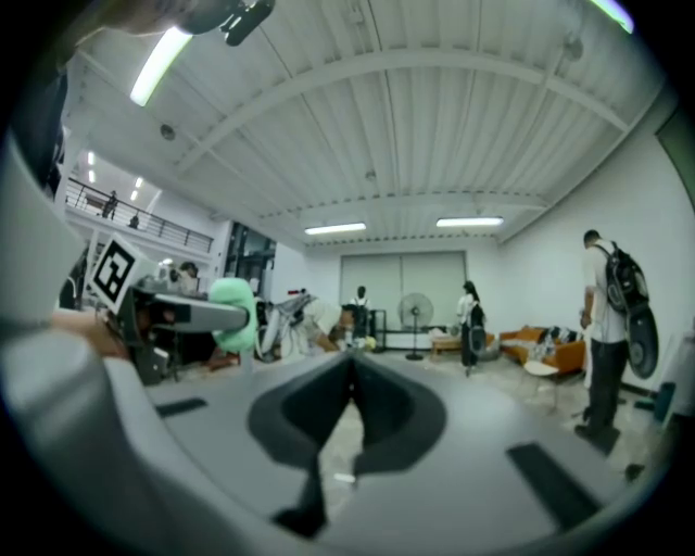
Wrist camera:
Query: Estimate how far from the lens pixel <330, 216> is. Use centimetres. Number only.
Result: 288
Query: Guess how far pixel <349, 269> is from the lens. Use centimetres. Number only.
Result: 488
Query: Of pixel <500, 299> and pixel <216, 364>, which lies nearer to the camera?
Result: pixel <216, 364>
